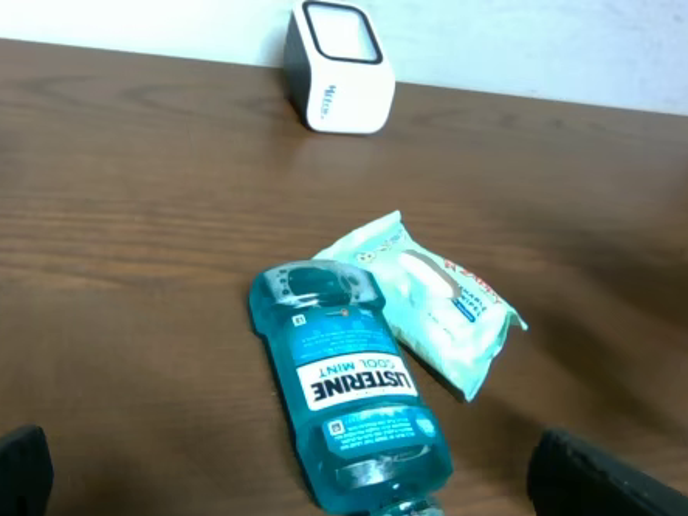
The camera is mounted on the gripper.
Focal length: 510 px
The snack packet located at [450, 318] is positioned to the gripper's right.
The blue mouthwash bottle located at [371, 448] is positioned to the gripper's right.
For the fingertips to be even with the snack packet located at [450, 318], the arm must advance eighteen centimetres.
